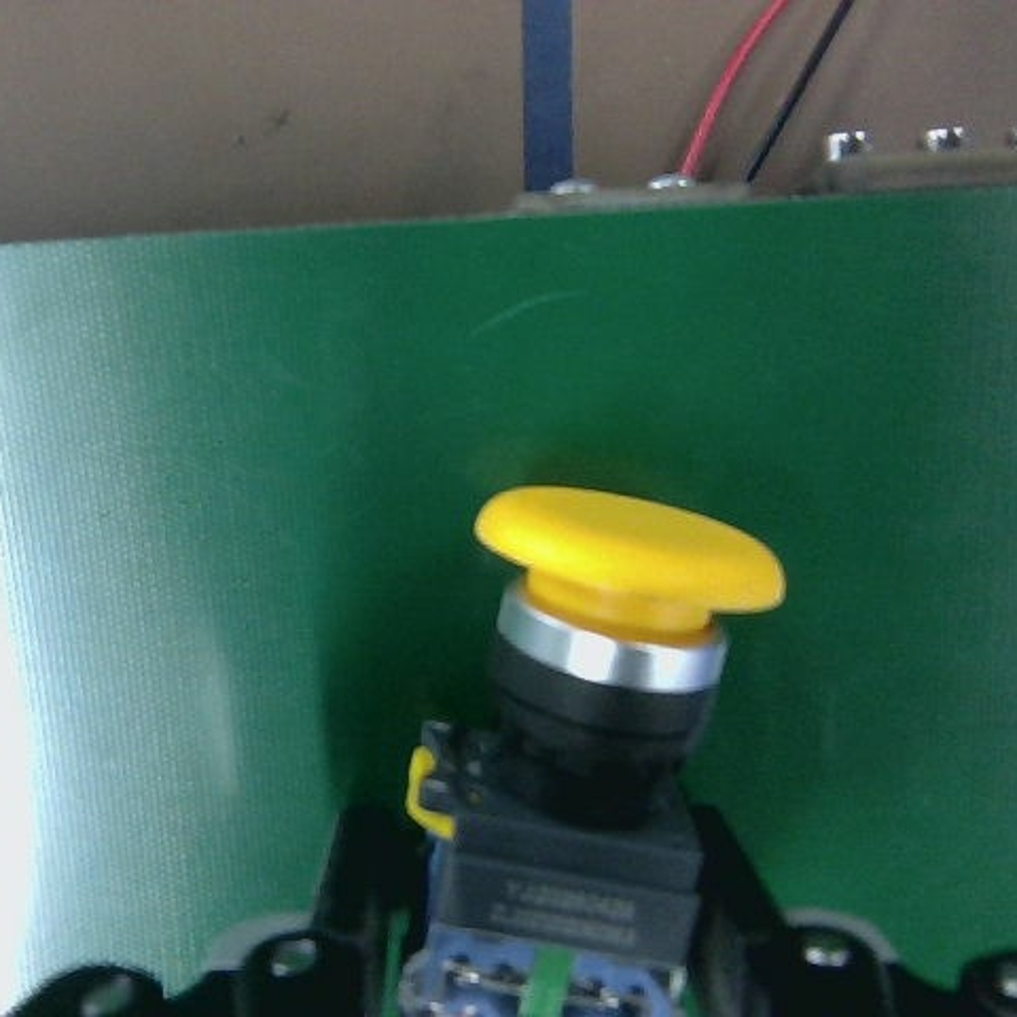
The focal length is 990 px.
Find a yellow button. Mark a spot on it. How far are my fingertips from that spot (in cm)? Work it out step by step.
Where the fingertips would meet: pixel (526, 863), depth ≈ 16.0 cm
Yellow button: pixel (634, 571), depth ≈ 12.1 cm
Forward = object depth - fingertip depth = 12.1 - 16.0 = -3.9 cm
Right of the fingertips ≈ 1.0 cm
Down from the fingertips ≈ -5.0 cm
Straight-line distance = sqrt(forward^2 + right^2 + down^2) = sqrt((-3.9)^2 + 1.0^2 + (-5.0)^2) = 6.4 cm
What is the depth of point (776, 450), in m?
0.15
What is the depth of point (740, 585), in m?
0.12
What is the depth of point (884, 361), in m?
0.15
